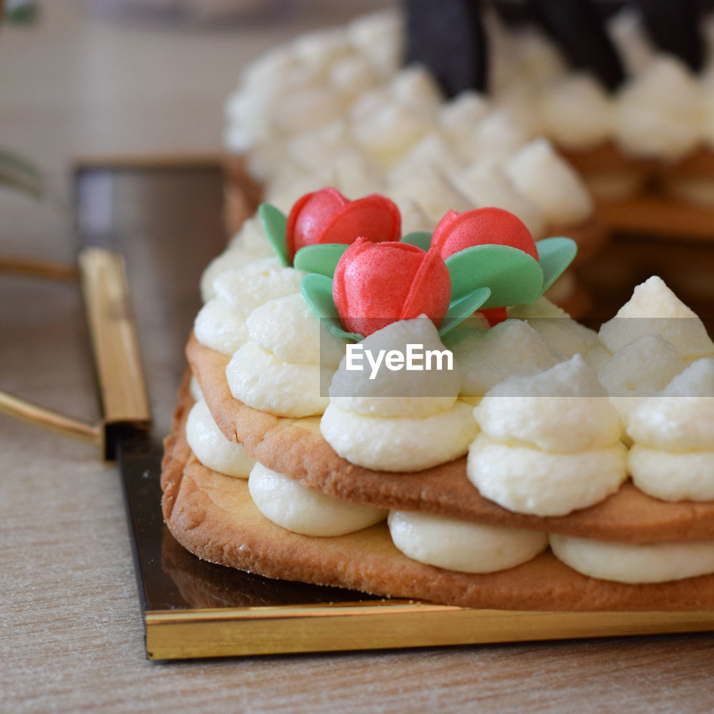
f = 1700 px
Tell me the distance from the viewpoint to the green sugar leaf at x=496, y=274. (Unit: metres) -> 0.358 metres.
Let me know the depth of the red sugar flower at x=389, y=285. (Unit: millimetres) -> 344 millimetres.
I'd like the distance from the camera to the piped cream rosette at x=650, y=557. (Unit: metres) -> 0.330 metres.
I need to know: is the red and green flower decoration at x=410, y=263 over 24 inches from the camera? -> No.
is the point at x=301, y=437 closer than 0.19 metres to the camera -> No.
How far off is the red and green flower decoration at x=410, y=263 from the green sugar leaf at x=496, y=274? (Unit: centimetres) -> 2.1 centimetres.
